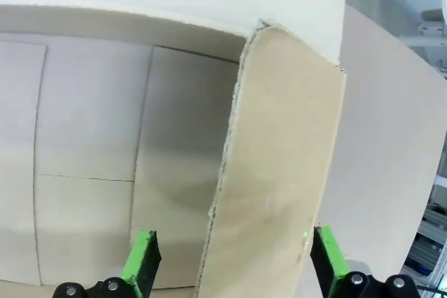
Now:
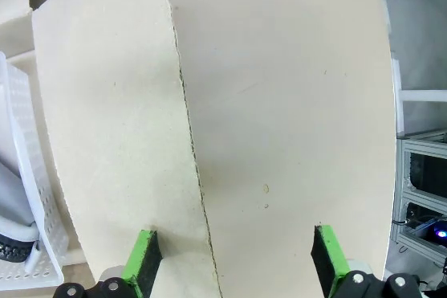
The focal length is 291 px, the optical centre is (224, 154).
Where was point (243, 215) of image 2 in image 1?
hidden
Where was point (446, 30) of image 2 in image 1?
hidden
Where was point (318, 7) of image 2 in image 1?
[420, 114]
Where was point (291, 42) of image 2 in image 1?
[400, 137]
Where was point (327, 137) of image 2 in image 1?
[392, 211]
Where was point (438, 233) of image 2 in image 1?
hidden
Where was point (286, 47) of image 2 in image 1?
[397, 140]
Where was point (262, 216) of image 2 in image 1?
hidden
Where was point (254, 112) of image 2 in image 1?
[367, 183]
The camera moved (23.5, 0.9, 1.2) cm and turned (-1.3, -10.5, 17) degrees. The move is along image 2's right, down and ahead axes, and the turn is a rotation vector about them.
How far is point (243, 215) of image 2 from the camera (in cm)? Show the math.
Match in image 1: hidden, so can't triangulate
Estimated depth ≈ 33.8 cm
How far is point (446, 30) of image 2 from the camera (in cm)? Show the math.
Match in image 1: hidden, so can't triangulate
Estimated depth ≈ 139.1 cm
